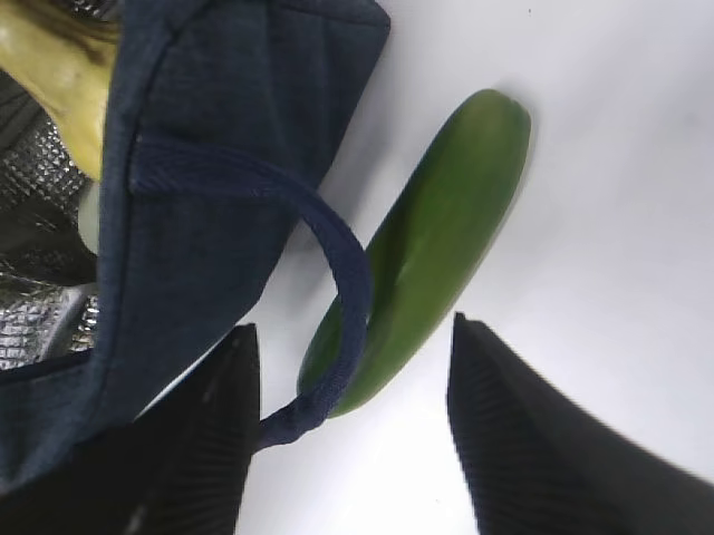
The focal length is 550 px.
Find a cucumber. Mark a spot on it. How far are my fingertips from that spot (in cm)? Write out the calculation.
Where the fingertips would meet: pixel (354, 362), depth ≈ 12.1 cm
Cucumber: pixel (430, 244), depth ≈ 23.7 cm
Ahead = object depth - fingertip depth = 23.7 - 12.1 = 11.6 cm
Right of the fingertips ≈ 3.2 cm
Down from the fingertips ≈ -2.7 cm
Total distance = √(ahead² + right² + down²) = √(11.6² + 3.2² + (-2.7)²) = 12.3 cm
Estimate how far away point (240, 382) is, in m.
0.10
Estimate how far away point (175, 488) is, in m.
0.07
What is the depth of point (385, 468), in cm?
28.1
